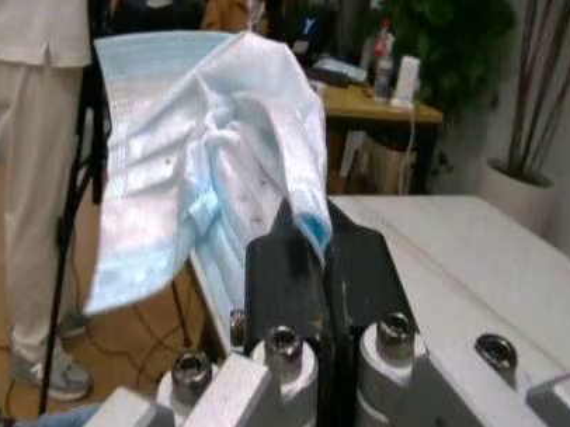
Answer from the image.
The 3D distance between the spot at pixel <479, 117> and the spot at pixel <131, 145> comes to 3.13 metres.
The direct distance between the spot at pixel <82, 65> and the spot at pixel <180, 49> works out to 1.06 metres.
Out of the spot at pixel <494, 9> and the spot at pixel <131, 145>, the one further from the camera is the spot at pixel <494, 9>.
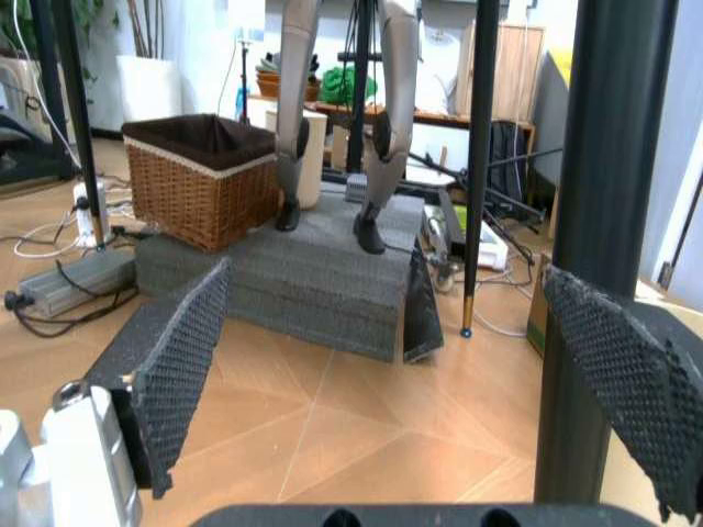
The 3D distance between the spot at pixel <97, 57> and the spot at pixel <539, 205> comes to 3.23 metres.
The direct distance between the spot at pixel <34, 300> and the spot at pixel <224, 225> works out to 0.49 metres.
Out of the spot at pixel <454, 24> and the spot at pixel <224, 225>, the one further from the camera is the spot at pixel <454, 24>.
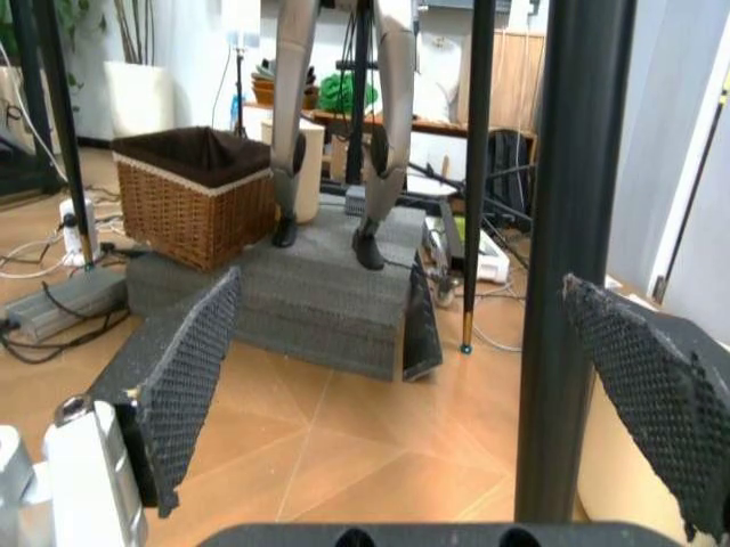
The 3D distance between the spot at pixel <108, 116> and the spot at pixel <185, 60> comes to 0.73 metres.
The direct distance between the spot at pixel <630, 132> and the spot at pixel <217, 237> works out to 1.27 metres.
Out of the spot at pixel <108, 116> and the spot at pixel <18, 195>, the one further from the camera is the spot at pixel <108, 116>.
